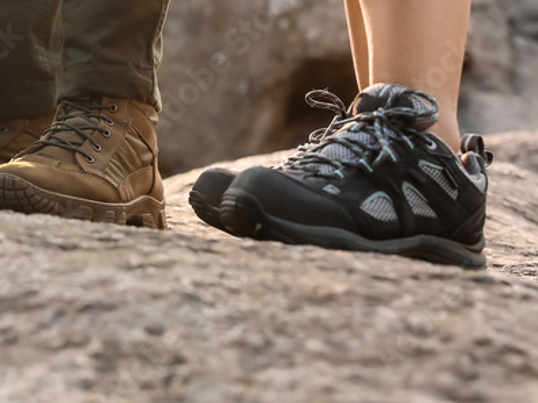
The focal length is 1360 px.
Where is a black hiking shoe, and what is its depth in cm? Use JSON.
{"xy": [372, 185], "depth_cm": 114.1}
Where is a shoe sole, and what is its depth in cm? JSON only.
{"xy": [343, 238], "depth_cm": 112.3}
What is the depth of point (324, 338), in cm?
88.9
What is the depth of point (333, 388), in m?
0.841
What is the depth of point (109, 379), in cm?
85.3
